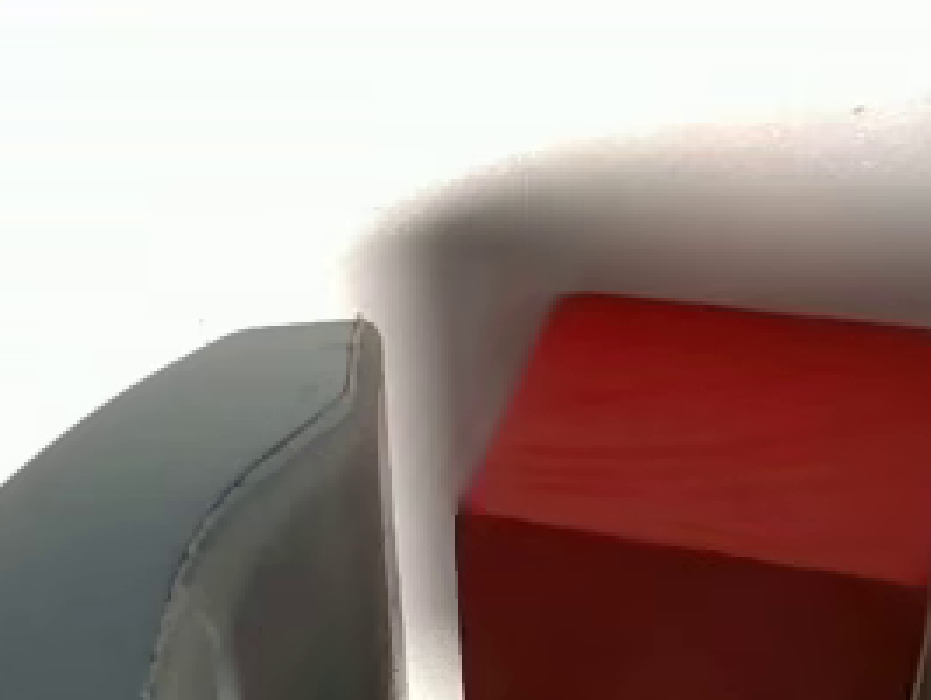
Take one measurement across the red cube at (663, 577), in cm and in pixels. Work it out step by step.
Real span ≈ 3.8 cm
Edges: (460, 555), (926, 607)
Apparent span = √((926 − 460)² + (607 − 555)²) = 469 px
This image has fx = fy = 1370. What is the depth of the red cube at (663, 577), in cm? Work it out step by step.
Depth = focal length × real span / apparent span = 1370 × 3.8 / 469 = 11.1 cm
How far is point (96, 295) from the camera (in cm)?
17.4
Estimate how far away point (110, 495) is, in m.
0.096
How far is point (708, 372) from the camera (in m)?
0.130
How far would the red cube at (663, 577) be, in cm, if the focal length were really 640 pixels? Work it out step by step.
Depth = focal length × real span / apparent span = 640 × 3.8 / 469 = 5.2 cm
